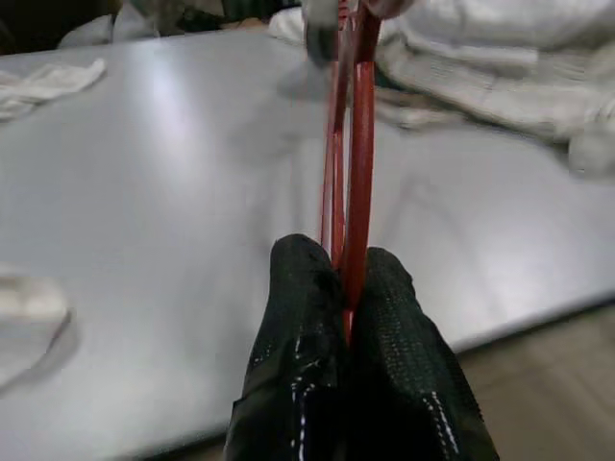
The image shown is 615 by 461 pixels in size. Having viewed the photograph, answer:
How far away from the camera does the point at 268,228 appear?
0.236m

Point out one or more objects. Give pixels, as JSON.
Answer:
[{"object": "red hanger", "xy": [352, 126]}]

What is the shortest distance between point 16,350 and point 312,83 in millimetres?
359

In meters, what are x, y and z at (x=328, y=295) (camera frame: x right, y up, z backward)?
(0.002, -0.012, -0.067)

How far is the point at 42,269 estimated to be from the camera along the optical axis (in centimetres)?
21.7

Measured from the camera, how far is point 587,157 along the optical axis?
0.888 ft

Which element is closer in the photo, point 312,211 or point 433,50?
point 312,211

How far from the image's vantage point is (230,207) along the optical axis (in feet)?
0.836

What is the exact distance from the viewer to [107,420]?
148mm

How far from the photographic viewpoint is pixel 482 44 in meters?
0.344

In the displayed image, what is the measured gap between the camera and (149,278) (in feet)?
0.679

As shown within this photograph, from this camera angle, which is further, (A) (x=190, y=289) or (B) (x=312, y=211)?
(B) (x=312, y=211)

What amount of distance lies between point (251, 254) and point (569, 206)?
19.5 cm

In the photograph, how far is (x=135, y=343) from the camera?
175 millimetres

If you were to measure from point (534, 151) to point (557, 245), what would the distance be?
0.344ft

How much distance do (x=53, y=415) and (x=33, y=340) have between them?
4.4 centimetres

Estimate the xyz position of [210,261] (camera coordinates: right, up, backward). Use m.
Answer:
(-0.058, -0.020, -0.215)
